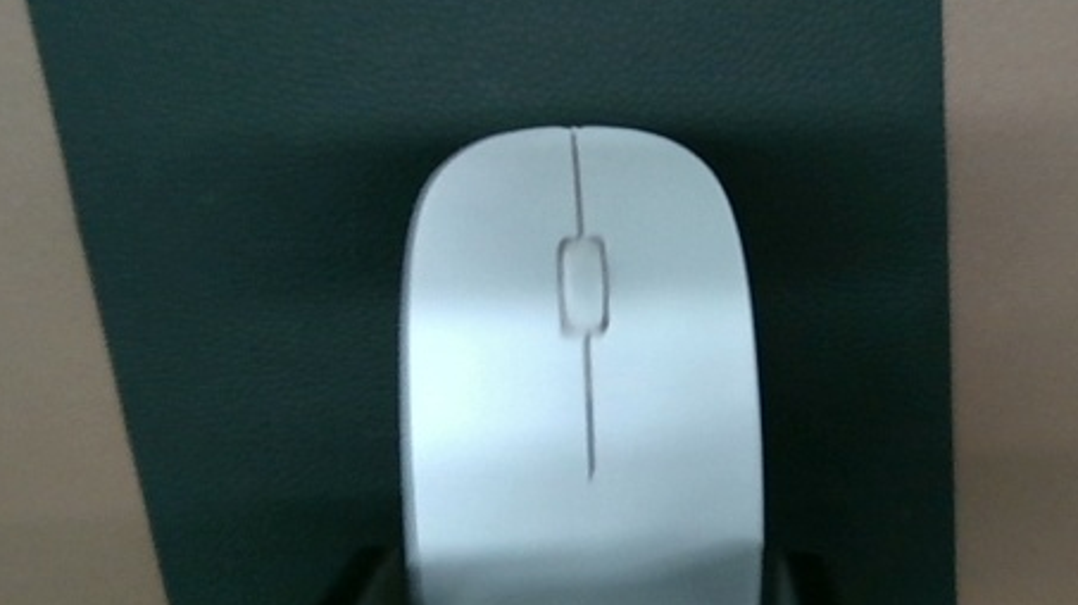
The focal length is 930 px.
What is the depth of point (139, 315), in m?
0.17
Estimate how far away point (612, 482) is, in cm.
12.9
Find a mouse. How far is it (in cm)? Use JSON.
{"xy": [581, 465], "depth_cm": 12.8}
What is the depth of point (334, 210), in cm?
17.0
